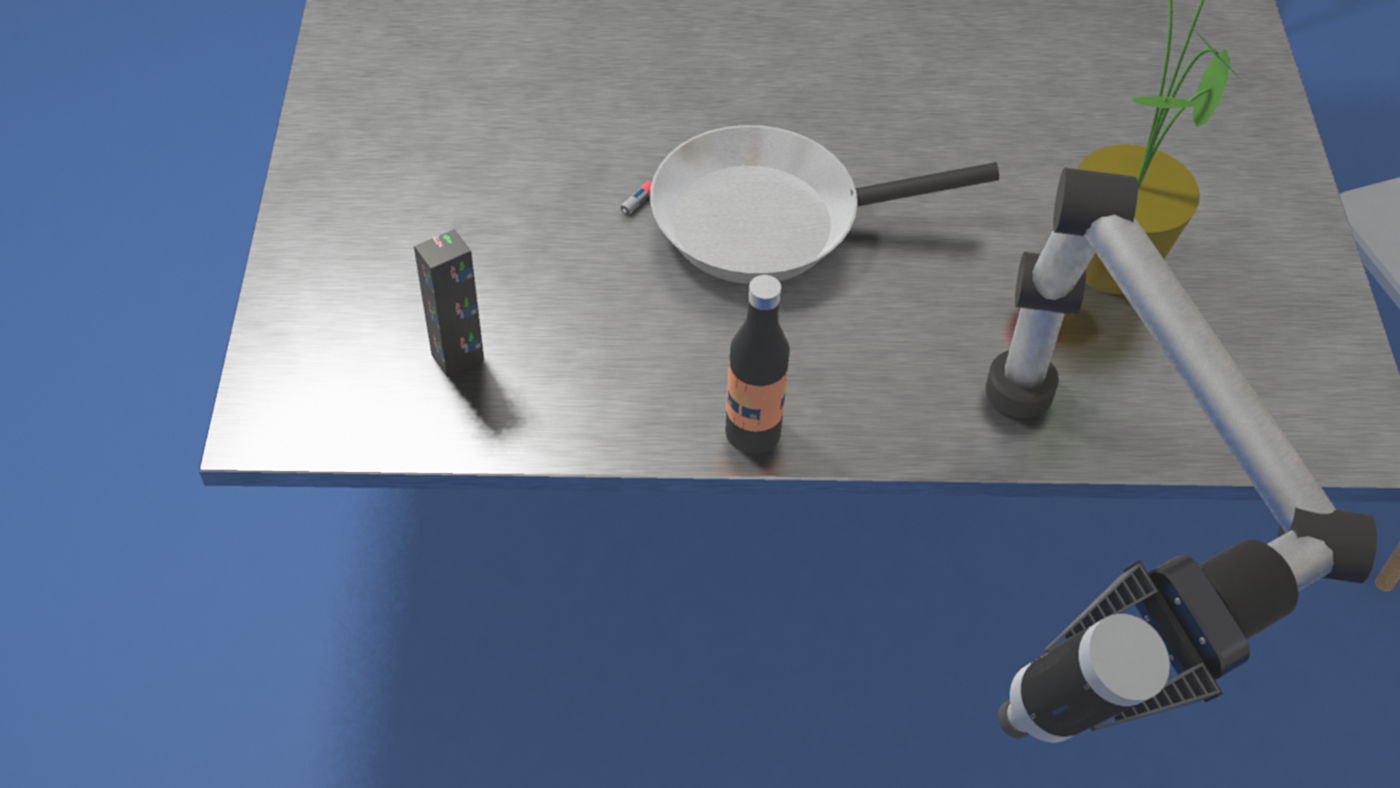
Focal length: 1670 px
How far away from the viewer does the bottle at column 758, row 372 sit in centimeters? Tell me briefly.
I'd say 165 cm.

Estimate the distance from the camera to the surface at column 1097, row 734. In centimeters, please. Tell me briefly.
240 cm.

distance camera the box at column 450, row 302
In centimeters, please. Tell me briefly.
Close to 173 cm.

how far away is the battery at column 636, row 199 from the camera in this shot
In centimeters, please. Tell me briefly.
Looks like 197 cm.

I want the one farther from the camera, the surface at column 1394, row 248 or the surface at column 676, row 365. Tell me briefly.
I think the surface at column 1394, row 248.

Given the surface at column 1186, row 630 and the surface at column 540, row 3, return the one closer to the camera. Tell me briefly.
The surface at column 1186, row 630 is closest.

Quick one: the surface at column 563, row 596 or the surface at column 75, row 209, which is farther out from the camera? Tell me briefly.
The surface at column 75, row 209, it's more distant.

